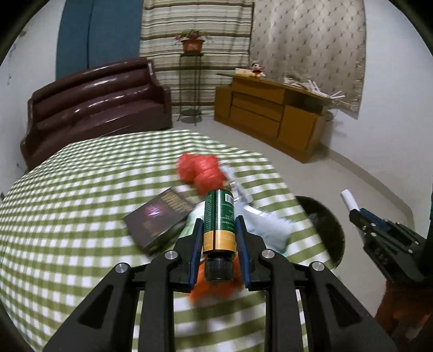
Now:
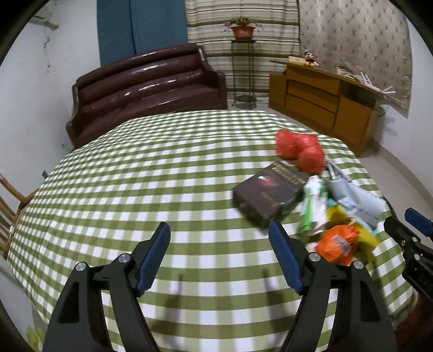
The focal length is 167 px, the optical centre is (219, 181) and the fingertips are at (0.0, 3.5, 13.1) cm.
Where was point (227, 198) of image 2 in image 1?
[123, 227]
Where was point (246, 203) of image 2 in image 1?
[131, 232]
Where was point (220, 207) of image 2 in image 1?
[117, 235]
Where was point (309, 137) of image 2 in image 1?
[207, 159]
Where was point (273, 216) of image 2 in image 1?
[152, 245]
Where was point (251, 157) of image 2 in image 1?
[153, 184]
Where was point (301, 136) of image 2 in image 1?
[199, 159]
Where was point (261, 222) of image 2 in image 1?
[144, 250]
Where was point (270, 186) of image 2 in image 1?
[154, 215]
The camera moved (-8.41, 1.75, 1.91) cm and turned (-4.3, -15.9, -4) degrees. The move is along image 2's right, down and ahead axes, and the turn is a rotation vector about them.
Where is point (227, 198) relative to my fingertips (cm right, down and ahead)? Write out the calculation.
Same point in image 1: (123, 227)
Lens distortion: too large to triangulate
Depth ≈ 20.6 cm
Right of the camera = (x - centre x) × depth / focal length = (227 - 219) × 20.6 / 167 = 1.0 cm
Down from the camera = (y - centre y) × depth / focal length = (198 - 181) × 20.6 / 167 = 2.1 cm
From the fingertips = (right, down, depth) - fingertips = (1.0, 2.1, 20.6) - (0.0, 3.5, 13.1) = (1.0, -1.4, 7.5) cm
Between the fingers? no
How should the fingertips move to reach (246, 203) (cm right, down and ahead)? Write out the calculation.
Same point in image 1: (131, 232)
Lens distortion: too large to triangulate
Depth ≈ 17.4 cm
Right of the camera ≈ 3.0 cm
Down from the camera ≈ 2.3 cm
From the fingertips = (right, down, depth) - fingertips = (3.0, 2.3, 17.4) - (0.0, 3.5, 13.1) = (3.0, -1.2, 4.3) cm
Between the fingers? no
